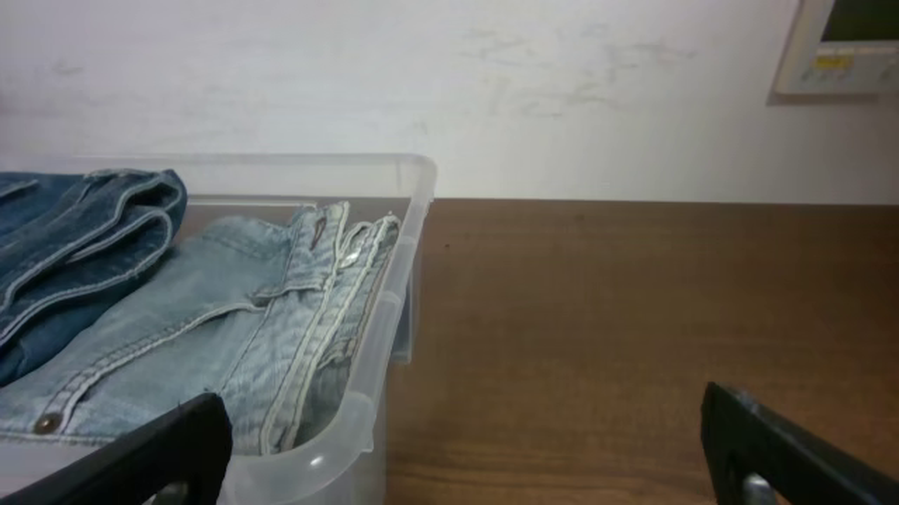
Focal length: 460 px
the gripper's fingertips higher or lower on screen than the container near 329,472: higher
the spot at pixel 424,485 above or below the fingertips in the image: below
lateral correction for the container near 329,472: left
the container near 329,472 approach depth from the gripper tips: 17 millimetres
